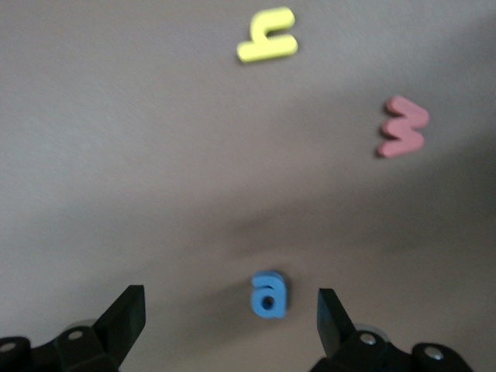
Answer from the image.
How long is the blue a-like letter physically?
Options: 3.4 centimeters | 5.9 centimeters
3.4 centimeters
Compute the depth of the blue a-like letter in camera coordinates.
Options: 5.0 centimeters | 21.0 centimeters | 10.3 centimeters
21.0 centimeters
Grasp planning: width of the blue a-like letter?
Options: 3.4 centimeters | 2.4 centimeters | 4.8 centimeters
2.4 centimeters
